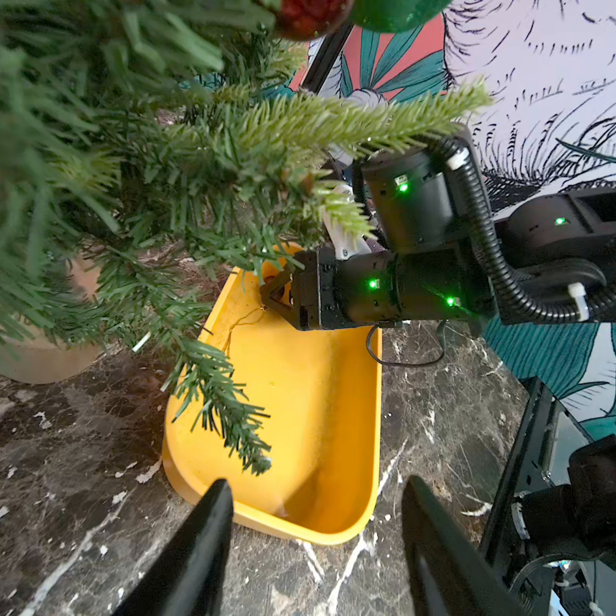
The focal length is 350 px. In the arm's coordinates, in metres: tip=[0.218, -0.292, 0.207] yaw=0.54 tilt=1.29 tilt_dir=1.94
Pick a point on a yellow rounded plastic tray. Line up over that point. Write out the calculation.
Yellow rounded plastic tray: at (311, 375)
Spot straight below the gripper: (154, 587)
Gap right in the image ≈ 0.107 m
Gap up in the image ≈ 0.174 m
Image right, in the arm's axes = (cos(yaw), sin(yaw)) = (cos(0.54), sin(0.54)) = (0.858, 0.514)
Image up, in the arm's axes = (-sin(yaw), cos(yaw)) = (-0.514, 0.858)
Move = gap right · image right + gap up · image up = 0.107 · (0.858, 0.514) + 0.174 · (-0.514, 0.858) = (0.002, 0.204) m
New position = tip + move = (0.218, -0.292) + (0.002, 0.204) = (0.220, -0.088) m
Distance to move = √(0.002² + 0.204²) = 0.204 m
Lined up to begin with (within 0.02 m)? 0.204 ≥ 0.02, so no
